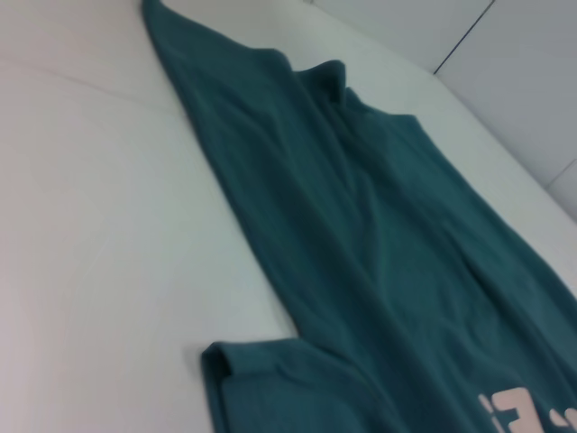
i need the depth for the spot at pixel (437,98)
108.9 cm

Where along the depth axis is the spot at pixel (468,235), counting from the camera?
58.6 cm

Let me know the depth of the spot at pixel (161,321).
26.2 cm

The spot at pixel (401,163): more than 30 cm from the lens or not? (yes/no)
yes

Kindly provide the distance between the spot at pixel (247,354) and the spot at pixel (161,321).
4.4 cm

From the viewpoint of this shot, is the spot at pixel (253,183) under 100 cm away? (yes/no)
yes

